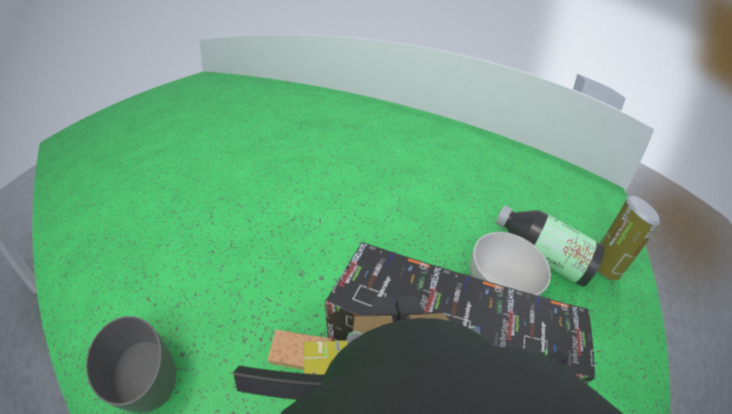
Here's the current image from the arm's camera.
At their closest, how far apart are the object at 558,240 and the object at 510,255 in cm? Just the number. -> 1.6
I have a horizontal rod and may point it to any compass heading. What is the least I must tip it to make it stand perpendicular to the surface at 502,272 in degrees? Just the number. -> 90
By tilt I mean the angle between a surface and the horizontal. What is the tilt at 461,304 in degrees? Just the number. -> 0
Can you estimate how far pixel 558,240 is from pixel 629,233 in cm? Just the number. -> 12.1
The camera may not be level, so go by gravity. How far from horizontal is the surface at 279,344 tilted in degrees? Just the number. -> 0
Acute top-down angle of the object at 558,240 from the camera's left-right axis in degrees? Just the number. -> 42
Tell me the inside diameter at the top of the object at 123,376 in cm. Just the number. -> 9.0
